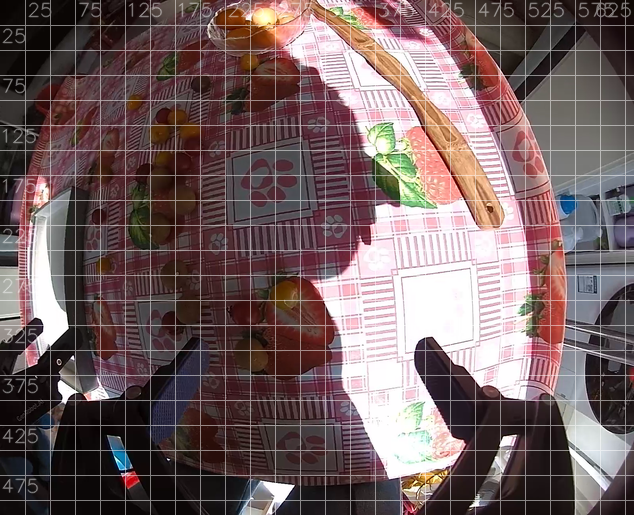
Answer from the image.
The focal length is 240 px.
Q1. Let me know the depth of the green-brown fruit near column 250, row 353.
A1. 174 millimeters

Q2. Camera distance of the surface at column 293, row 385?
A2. 189 millimeters

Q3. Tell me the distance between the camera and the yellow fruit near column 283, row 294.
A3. 174 millimeters

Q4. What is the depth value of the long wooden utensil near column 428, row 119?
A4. 167 millimeters

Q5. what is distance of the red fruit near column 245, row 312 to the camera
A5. 180 millimeters

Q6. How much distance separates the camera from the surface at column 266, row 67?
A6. 196 millimeters

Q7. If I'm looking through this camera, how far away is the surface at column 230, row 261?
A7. 197 millimeters

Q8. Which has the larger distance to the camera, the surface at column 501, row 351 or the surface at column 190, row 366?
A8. The surface at column 501, row 351

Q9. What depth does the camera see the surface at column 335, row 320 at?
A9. 186 millimeters

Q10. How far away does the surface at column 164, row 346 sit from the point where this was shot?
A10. 206 millimeters

